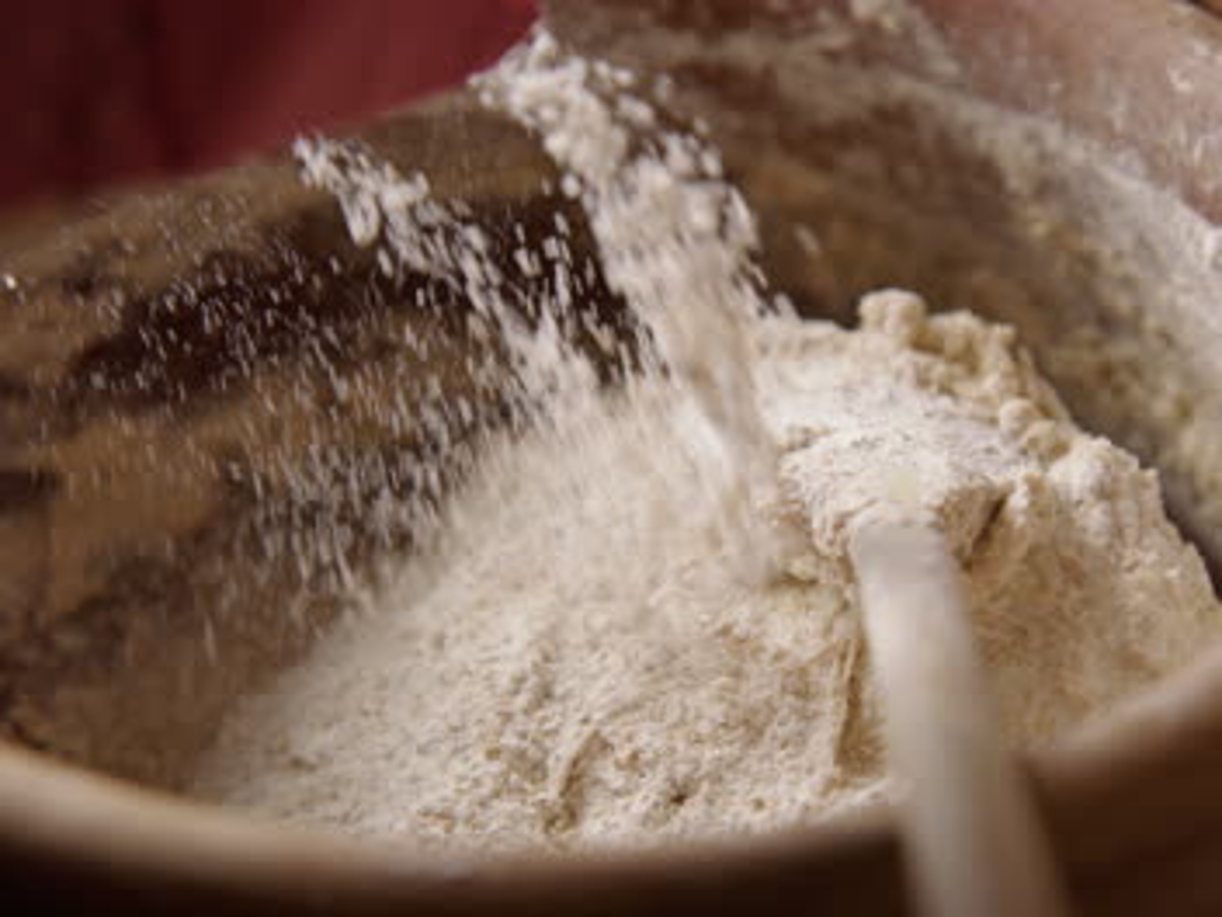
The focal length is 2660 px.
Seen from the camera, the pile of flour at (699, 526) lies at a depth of 60.7cm.
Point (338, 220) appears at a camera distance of 63.5cm.
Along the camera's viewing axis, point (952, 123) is 65.3cm out.
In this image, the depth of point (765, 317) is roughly 66.0cm.
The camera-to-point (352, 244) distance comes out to 63.9cm.
